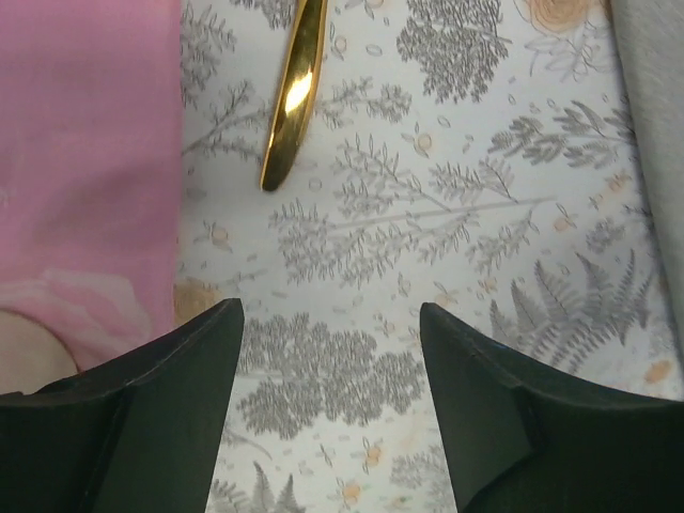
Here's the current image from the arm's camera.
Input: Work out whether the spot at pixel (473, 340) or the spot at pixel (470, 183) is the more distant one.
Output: The spot at pixel (470, 183)
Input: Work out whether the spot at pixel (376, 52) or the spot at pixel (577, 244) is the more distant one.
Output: The spot at pixel (577, 244)
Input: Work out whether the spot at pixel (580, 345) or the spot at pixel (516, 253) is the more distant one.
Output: The spot at pixel (580, 345)
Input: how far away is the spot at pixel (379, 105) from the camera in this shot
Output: ~20.9 cm
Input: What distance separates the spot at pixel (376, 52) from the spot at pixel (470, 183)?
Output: ~8.7 cm
